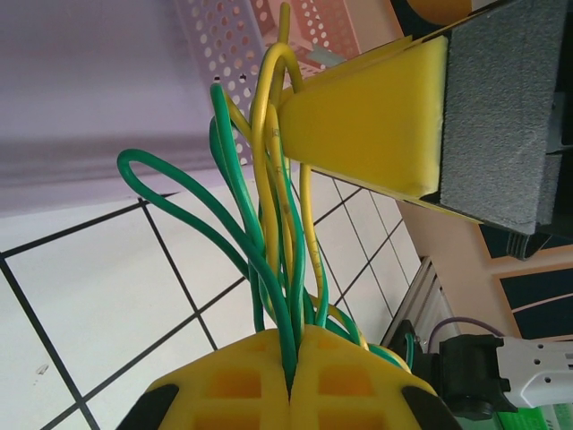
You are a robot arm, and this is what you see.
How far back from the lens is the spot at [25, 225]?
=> It's 217 mm away.
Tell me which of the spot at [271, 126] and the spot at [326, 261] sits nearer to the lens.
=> Pretty sure it's the spot at [271, 126].
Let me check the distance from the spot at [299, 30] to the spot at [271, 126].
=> Around 550 mm.
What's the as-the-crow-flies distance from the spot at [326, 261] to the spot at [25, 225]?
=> It's about 321 mm.
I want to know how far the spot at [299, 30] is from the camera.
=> 558 mm.
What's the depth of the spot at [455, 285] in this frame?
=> It's 734 mm away.
